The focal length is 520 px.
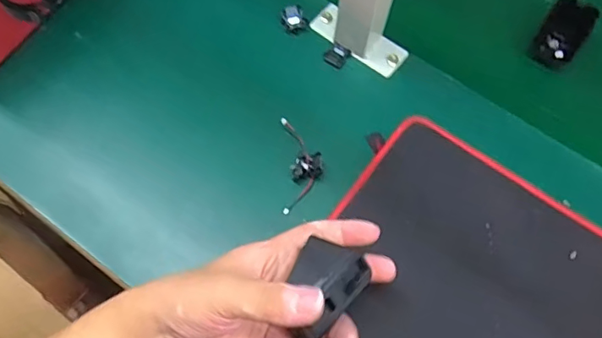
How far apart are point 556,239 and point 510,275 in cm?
5.2

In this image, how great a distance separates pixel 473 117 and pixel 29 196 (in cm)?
42.8

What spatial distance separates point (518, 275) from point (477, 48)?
27.1cm

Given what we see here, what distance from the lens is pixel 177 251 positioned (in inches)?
17.93

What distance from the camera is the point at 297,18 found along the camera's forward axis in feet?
1.726

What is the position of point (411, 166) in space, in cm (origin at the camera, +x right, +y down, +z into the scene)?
(10.2, -0.3, 48.3)

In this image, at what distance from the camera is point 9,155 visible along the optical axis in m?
0.497

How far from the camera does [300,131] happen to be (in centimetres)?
48.6

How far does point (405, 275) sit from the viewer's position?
458 mm

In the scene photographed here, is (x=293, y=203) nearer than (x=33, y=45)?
Yes

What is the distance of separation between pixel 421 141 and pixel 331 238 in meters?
0.160

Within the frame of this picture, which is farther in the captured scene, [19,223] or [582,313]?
[19,223]

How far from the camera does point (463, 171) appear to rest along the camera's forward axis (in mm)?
479

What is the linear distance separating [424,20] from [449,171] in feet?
0.686

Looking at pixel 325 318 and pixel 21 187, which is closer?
pixel 325 318

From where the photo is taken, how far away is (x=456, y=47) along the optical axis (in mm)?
590

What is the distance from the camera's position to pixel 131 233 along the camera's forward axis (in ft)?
1.526

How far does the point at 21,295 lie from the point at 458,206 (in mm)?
382

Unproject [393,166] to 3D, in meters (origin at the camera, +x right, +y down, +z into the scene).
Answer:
(0.086, -0.002, 0.483)

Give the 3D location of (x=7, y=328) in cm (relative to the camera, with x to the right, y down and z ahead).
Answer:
(-24.2, 13.1, 42.9)

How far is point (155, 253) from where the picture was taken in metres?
0.456

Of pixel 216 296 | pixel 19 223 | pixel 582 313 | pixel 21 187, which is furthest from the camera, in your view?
pixel 19 223

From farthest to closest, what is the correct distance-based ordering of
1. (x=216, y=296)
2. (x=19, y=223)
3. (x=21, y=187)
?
1. (x=19, y=223)
2. (x=21, y=187)
3. (x=216, y=296)
